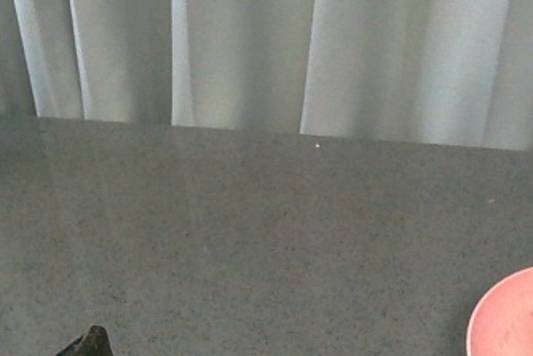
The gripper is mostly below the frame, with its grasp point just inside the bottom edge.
- From fingertips to the plate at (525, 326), what's the distance? In inches, please. No need to be exact. Tell me briefly.
- Roughly 15 inches.
